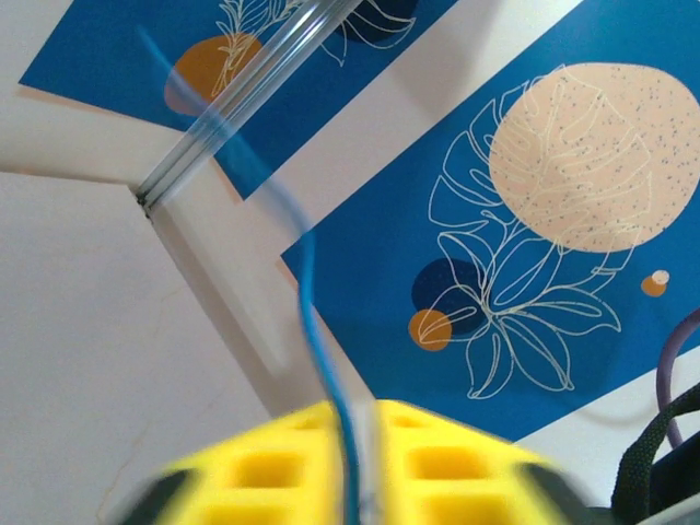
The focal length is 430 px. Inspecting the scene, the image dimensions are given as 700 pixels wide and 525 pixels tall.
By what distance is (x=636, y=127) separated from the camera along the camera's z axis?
1.692 feet

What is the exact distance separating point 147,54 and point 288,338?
0.443 meters

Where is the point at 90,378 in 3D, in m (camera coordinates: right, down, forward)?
(-0.280, 0.126, 0.458)

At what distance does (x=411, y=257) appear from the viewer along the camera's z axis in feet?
2.039

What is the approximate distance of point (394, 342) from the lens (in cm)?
63.8

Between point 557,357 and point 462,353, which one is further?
point 462,353

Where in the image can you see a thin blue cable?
[308,284]

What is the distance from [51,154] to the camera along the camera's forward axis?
0.568 meters

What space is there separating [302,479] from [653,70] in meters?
0.630

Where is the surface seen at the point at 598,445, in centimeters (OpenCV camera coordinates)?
(32.2, 23.8, 55.2)

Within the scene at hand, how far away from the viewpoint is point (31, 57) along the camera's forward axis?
443 millimetres

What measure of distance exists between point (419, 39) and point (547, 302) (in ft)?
1.305

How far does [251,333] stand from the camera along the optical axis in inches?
28.34

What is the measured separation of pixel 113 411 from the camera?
45.6 centimetres

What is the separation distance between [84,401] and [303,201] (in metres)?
0.390

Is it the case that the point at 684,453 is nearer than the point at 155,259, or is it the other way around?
the point at 684,453

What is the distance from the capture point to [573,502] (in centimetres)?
5.7

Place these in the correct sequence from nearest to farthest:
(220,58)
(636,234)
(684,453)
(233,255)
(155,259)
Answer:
(684,453) < (636,234) < (220,58) < (155,259) < (233,255)
